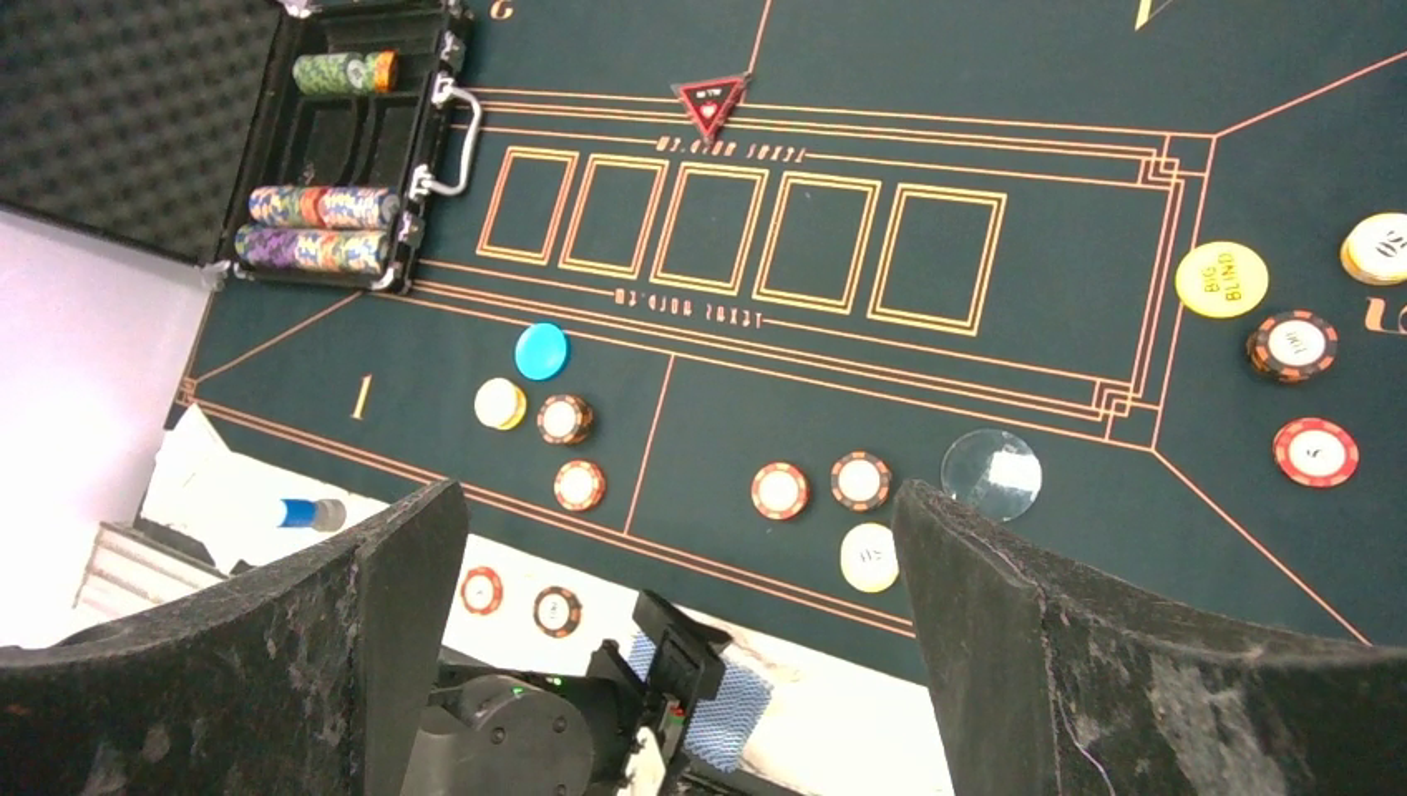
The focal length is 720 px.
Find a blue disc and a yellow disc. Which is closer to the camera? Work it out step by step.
Blue disc: at (540, 355), depth ≈ 62.1 cm
Yellow disc: at (1223, 277), depth ≈ 46.3 cm
Compare the depths: 46.3 < 62.1
Closer: yellow disc
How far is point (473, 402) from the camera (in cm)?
64.3
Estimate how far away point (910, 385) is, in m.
0.520
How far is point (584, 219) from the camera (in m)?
0.638
